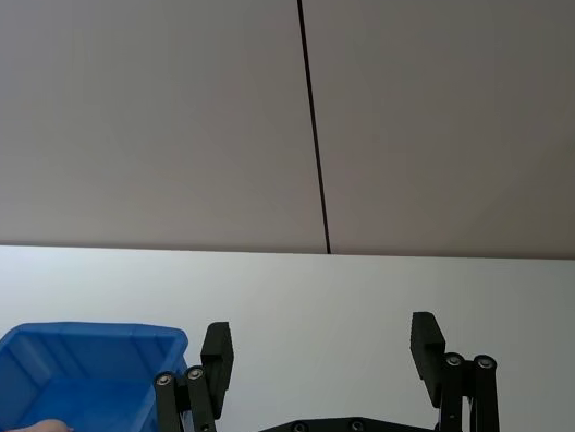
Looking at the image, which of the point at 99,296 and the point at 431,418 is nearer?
the point at 431,418

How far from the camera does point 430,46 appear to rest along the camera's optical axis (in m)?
0.391

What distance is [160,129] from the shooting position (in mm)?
513

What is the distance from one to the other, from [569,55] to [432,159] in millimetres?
151

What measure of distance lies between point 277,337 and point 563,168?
34.0 cm

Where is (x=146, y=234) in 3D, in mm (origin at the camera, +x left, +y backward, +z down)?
(198, -614, 26)

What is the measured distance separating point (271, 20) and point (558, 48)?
0.855 ft

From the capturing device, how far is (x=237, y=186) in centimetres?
53.1

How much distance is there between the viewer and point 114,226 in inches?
24.44

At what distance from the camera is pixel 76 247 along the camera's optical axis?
0.661m

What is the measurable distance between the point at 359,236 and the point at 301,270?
3.30 inches

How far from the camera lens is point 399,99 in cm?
42.5

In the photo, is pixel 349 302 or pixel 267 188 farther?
pixel 267 188

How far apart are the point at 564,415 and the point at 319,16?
40.1 centimetres

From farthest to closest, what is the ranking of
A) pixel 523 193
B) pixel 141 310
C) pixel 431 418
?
pixel 141 310, pixel 523 193, pixel 431 418

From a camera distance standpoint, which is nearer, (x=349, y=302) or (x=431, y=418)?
(x=431, y=418)

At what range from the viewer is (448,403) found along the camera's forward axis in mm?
131

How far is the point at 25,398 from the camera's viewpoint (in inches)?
16.23

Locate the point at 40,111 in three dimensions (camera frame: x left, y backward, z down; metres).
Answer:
(0.302, -0.539, -0.128)

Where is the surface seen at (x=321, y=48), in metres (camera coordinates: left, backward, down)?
(-0.034, -0.417, -0.163)

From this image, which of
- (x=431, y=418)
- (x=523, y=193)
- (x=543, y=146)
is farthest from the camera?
(x=523, y=193)

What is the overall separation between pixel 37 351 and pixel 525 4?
0.543 m

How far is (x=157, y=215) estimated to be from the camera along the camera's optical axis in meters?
0.590
